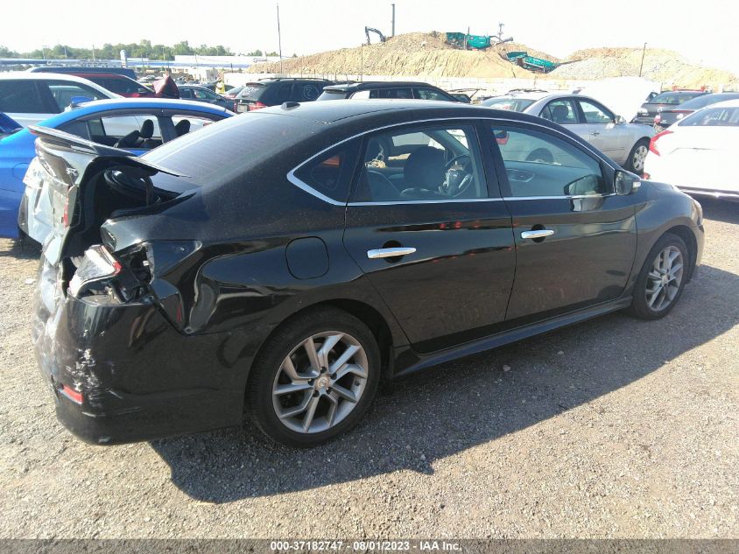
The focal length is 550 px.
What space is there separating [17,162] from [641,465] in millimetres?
5852

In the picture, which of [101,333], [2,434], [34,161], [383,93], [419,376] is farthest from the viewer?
[383,93]

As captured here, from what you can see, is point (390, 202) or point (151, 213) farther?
point (390, 202)

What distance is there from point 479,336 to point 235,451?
159 centimetres

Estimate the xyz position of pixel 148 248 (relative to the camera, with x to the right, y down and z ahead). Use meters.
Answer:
(-0.93, -0.12, 2.32)

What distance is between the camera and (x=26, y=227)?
4455mm

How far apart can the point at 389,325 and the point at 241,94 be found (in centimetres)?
1370

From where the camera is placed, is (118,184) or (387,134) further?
(387,134)

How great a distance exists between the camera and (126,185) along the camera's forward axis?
2595 mm

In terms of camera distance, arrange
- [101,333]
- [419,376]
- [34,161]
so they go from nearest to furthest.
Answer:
[101,333] → [419,376] → [34,161]

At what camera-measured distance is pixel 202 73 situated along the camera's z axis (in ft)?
231

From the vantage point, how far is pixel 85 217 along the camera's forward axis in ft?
8.22

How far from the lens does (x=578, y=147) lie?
391cm

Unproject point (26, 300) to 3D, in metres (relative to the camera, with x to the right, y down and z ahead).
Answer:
(-2.87, 0.20, 4.62)

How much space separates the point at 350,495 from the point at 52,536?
4.14ft

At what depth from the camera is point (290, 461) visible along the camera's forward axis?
2.80 metres

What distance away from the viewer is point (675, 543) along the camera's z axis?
237cm

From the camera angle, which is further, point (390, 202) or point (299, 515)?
point (390, 202)

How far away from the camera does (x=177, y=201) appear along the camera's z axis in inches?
99.0

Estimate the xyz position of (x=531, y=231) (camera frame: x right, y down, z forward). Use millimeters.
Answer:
(1007, -284, 3435)

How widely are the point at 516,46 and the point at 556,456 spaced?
86.0 metres

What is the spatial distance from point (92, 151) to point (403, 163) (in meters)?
1.69

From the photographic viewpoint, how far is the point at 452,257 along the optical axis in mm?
3093
